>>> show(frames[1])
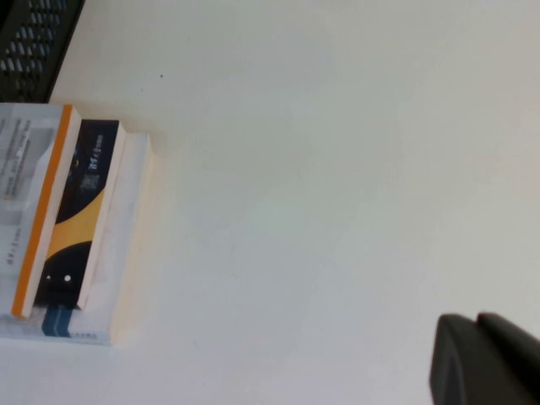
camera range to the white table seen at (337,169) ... 0.50m
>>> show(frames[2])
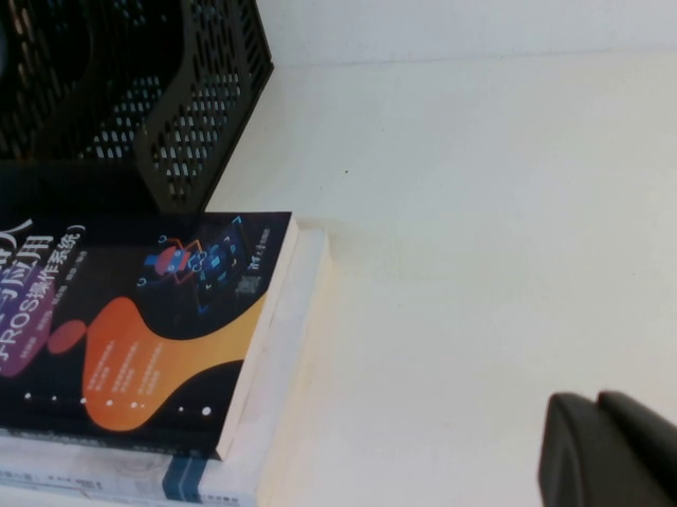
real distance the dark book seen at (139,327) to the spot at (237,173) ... 0.20m
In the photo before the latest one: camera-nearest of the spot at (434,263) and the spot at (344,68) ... the spot at (434,263)
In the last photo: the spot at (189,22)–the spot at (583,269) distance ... 0.34m
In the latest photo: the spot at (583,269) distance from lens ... 0.42m
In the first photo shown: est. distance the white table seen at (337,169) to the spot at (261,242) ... 0.11m
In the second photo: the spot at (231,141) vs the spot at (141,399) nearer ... the spot at (141,399)
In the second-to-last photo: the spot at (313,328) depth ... 0.43m
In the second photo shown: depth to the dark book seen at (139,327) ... 0.39m
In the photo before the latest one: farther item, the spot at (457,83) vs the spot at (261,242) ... the spot at (457,83)
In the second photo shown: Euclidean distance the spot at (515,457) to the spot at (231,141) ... 0.36m
